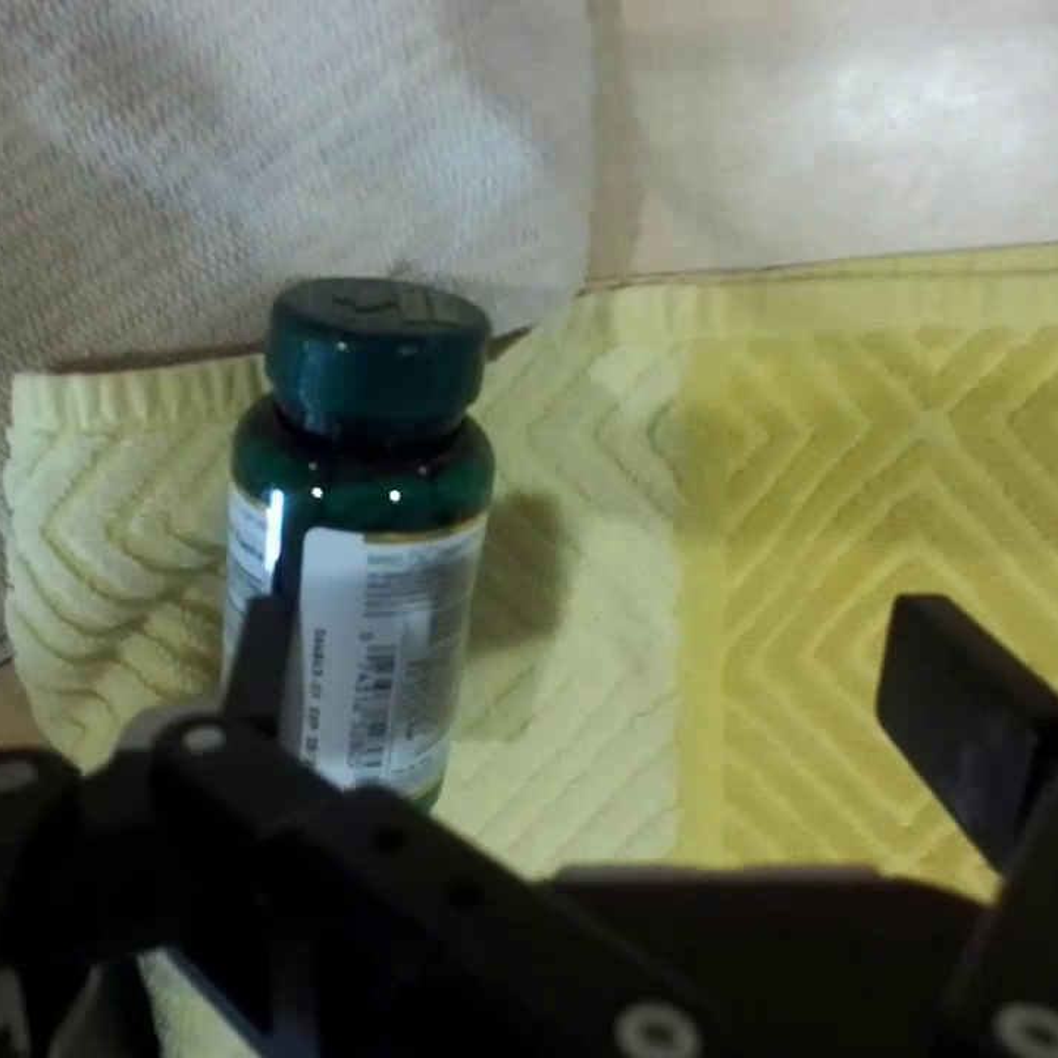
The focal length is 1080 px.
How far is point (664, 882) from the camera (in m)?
0.096
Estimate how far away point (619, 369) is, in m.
0.249
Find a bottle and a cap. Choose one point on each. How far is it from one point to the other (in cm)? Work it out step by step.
Bottle: at (362, 494), depth ≈ 20.6 cm
Cap: at (373, 340), depth ≈ 19.9 cm
Offset in the image plane ≈ 2.8 cm
Depth offset = 20.6 − 19.9 = 0.7 cm
Straight-line distance = √(offset in the image plane² + depth offset²) = √(2.8² + 0.7²) = 2.9 cm
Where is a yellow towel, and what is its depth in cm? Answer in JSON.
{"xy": [844, 391], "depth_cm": 25.0}
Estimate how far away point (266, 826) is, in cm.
9.6
